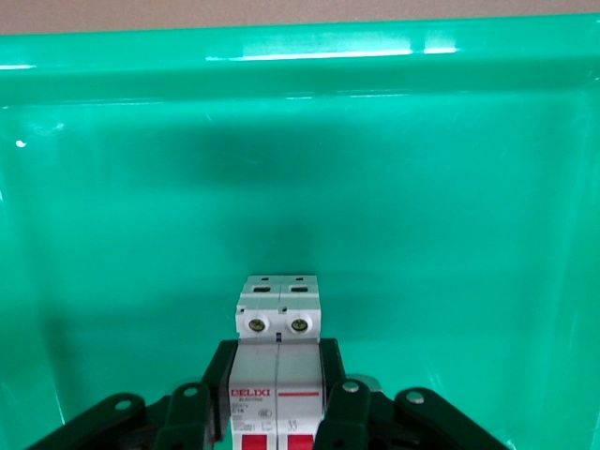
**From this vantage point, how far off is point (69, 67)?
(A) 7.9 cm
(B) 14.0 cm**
B

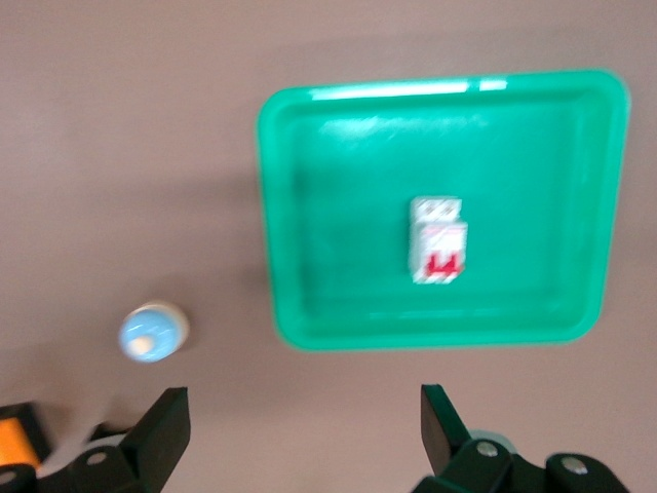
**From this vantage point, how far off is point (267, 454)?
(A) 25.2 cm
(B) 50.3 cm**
B

